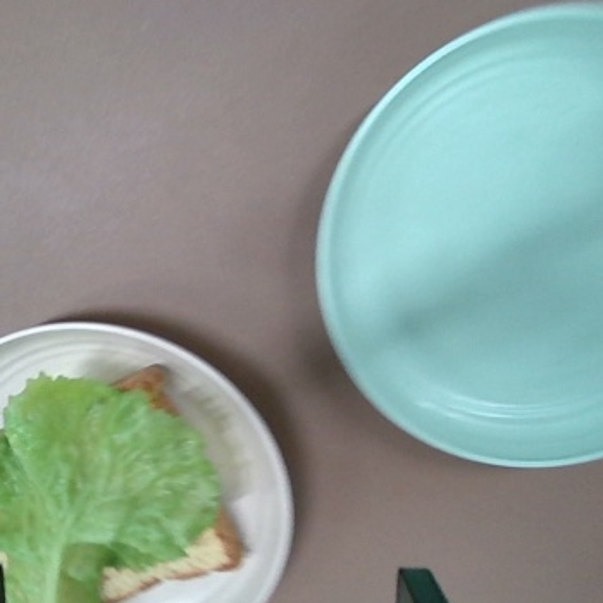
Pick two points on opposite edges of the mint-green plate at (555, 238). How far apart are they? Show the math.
Actual size ≈ 19.8 cm
Edge pixels: (557, 6), (557, 464)
Apparent size = 464 - 6 = 458 px
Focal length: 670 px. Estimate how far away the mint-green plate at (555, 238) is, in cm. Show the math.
Depth = focal length * actual size / apparent size = 670 * 19.8 / 458 = 29.0 cm
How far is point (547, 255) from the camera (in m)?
0.30
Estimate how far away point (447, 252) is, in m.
0.31
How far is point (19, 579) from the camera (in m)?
0.32
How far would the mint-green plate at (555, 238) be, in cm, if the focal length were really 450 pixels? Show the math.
Depth = focal length * actual size / apparent size = 450 * 19.8 / 458 = 19.5 cm
